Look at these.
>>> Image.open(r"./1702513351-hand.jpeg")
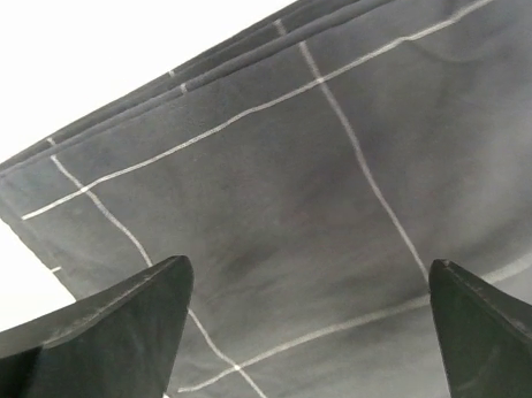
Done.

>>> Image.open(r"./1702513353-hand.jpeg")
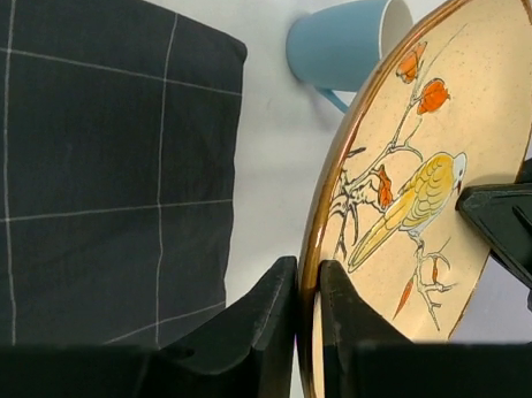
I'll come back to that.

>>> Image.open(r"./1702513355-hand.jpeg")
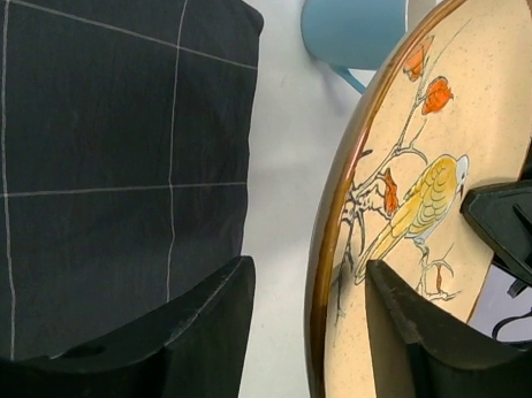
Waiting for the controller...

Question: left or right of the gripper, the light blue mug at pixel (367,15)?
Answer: right

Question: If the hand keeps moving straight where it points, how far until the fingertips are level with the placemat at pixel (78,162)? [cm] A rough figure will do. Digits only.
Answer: 9

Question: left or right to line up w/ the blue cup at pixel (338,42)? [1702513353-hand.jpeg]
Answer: right

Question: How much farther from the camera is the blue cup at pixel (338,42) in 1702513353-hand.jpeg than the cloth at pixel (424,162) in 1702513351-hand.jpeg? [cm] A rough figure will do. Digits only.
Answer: 23

